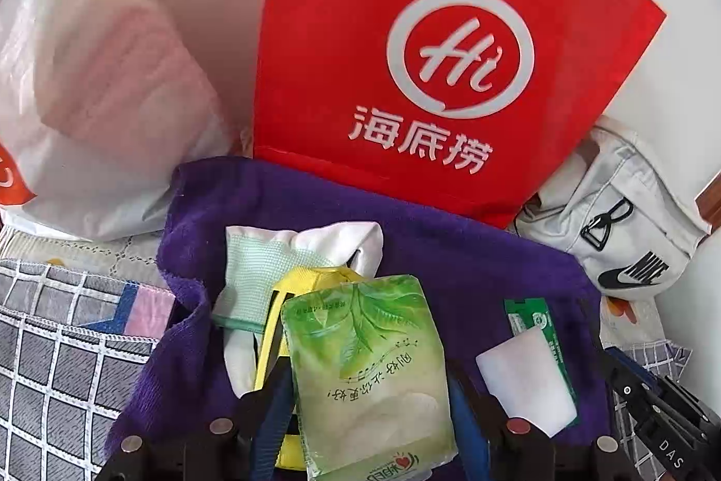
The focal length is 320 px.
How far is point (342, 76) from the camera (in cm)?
15.5
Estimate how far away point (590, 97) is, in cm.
14.4
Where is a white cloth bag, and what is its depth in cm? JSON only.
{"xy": [624, 226], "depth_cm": 23.9}
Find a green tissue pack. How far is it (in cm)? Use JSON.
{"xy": [365, 348], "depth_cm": 11.4}
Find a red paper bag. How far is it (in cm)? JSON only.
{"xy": [437, 65], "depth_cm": 14.3}
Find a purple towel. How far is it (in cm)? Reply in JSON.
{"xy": [469, 266], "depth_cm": 26.1}
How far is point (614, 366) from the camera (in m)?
0.167
